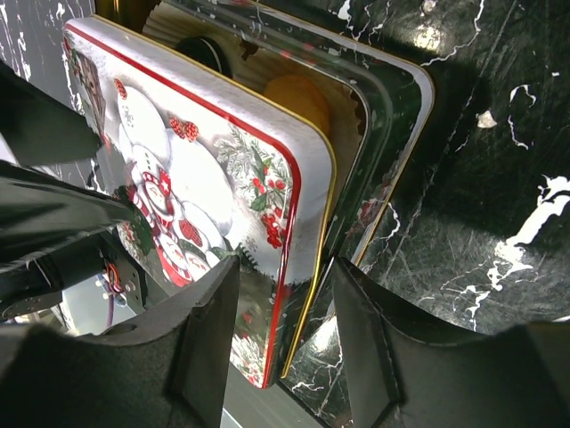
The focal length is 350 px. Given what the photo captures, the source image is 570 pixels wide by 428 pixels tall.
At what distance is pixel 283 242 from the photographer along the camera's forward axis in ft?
0.410

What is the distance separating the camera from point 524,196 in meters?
0.134

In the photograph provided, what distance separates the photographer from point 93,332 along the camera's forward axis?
715 millimetres

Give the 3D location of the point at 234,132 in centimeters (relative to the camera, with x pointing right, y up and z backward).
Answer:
(-1.8, 2.9, -11.8)

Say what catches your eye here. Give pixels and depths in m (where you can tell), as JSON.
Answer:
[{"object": "lid", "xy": [178, 169], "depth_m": 0.154}, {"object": "square tin", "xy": [391, 135], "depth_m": 0.119}, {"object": "orange cookie", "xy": [297, 98]}]

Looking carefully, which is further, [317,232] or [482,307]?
[482,307]

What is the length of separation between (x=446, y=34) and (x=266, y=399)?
1.060 feet

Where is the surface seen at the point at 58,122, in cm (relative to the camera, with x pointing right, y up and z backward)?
(-16.2, 6.7, -24.3)

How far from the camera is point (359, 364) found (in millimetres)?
92

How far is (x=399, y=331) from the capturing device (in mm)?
70

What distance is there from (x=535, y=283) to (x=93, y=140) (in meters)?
0.288

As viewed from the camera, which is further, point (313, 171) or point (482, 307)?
point (482, 307)

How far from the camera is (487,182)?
0.141m

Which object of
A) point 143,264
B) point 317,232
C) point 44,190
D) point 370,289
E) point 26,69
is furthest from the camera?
point 26,69

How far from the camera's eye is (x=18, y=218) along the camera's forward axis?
18.2 centimetres

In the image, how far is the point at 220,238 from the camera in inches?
6.09

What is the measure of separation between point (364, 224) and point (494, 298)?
6.9 cm

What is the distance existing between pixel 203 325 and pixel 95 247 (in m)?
0.414
